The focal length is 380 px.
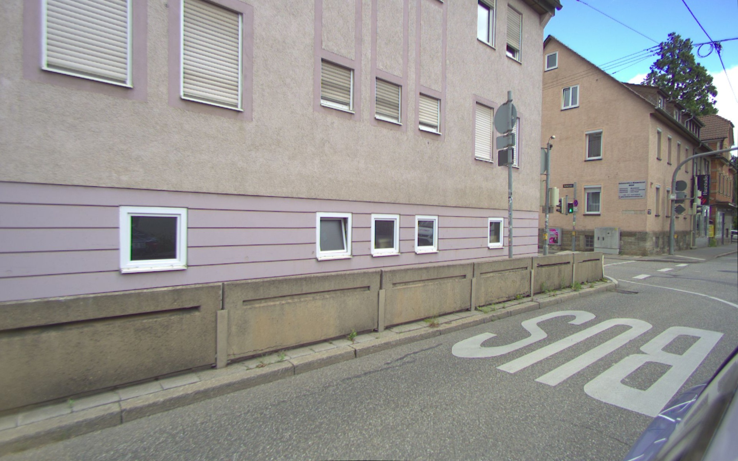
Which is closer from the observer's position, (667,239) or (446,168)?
(446,168)

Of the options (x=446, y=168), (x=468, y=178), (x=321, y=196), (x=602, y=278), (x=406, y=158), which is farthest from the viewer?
(x=602, y=278)

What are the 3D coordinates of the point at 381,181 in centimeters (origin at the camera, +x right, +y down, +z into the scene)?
(35, -84, 744)

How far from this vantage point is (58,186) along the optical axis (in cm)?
426

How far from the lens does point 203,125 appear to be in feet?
17.1

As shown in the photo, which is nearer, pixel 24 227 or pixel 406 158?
pixel 24 227

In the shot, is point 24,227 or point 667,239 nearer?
point 24,227

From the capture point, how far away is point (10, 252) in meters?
4.01

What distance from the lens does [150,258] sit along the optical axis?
489cm

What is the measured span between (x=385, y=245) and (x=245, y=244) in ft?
10.1

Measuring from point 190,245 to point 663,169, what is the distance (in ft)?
80.5

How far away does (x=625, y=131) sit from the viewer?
2028cm

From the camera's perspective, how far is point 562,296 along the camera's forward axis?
7949mm

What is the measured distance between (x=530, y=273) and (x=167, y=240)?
21.6 feet

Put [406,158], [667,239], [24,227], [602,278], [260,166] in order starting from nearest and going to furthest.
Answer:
1. [24,227]
2. [260,166]
3. [406,158]
4. [602,278]
5. [667,239]

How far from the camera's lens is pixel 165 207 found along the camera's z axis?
16.3 feet

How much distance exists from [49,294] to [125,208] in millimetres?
1183

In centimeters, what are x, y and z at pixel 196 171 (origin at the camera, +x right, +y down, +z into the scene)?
(-228, -72, 521)

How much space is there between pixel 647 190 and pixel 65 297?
23656 mm

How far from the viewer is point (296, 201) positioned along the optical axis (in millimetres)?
6243

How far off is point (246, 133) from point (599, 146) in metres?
22.2

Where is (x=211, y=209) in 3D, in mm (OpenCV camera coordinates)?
(-2145, -231, 5363)

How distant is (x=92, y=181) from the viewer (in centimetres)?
446
